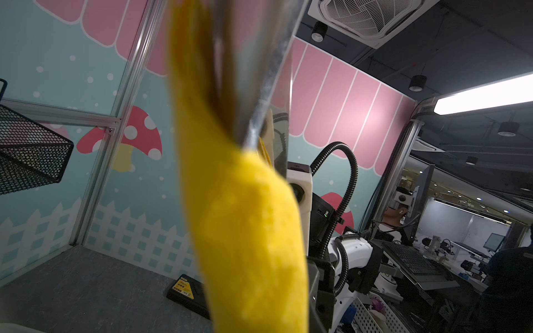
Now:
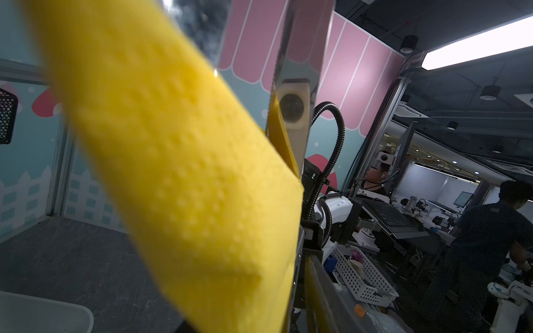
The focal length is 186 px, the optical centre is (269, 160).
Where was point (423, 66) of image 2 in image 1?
[435, 111]
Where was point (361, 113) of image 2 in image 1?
[375, 152]
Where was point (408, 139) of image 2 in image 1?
[427, 180]
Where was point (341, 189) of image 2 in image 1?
[359, 230]
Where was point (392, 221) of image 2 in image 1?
[415, 268]
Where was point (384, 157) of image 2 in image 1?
[402, 198]
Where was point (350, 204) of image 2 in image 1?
[369, 247]
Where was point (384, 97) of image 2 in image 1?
[398, 138]
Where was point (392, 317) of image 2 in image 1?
out of view
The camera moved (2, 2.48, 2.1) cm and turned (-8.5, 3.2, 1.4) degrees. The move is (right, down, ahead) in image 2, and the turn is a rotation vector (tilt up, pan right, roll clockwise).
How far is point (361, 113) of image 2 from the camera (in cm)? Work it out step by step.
Same point in image 1: (375, 152)
Lens distortion: small
With the camera's turn undone = (375, 152) rotated by (8.5, -3.2, -1.4) degrees = (363, 122)
Shift in y = 122 - 113 = 9 px, too small to triangulate
Depth by eye: about 72.3 cm
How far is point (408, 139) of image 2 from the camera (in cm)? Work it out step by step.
Same point in image 1: (427, 180)
Lens distortion: small
With the camera's turn undone = (427, 180) rotated by (8.5, -3.2, -1.4) degrees = (410, 148)
Shift in y = 148 - 139 = 9 px, too small to triangulate
Depth by eye: about 60.6 cm
